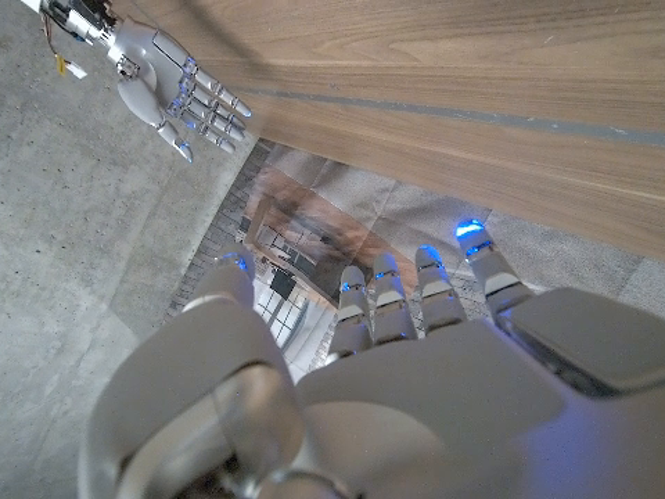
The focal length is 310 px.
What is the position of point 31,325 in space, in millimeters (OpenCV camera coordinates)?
(-881, 203, 818)

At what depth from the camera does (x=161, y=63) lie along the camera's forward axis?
43.8cm

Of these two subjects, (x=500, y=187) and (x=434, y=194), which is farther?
(x=434, y=194)

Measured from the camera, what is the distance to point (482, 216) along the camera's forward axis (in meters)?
0.635

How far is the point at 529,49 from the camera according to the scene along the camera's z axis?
277 millimetres

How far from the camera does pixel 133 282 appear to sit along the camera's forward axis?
3.252ft

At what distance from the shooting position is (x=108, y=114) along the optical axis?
2.648ft

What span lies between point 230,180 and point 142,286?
46.5 cm

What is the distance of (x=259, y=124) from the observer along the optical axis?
905mm

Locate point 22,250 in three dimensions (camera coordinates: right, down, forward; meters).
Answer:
(-0.829, 0.002, 0.756)

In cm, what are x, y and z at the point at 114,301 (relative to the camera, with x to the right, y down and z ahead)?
(-73.4, 16.1, 96.7)

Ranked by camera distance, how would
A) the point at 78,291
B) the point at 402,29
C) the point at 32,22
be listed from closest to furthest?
the point at 402,29, the point at 32,22, the point at 78,291

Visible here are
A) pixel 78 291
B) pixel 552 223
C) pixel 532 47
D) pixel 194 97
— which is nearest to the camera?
pixel 532 47

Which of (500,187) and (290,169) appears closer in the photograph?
(500,187)

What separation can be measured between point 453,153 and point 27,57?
937 millimetres

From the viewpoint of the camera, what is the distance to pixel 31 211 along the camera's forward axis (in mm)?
746

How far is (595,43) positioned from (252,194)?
34.90 inches

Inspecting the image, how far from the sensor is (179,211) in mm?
1024

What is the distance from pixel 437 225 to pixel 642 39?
45.4 centimetres

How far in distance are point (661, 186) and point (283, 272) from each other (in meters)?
0.717

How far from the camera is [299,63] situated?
485 millimetres

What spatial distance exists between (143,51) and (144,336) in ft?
3.181

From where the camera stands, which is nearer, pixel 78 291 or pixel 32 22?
pixel 32 22
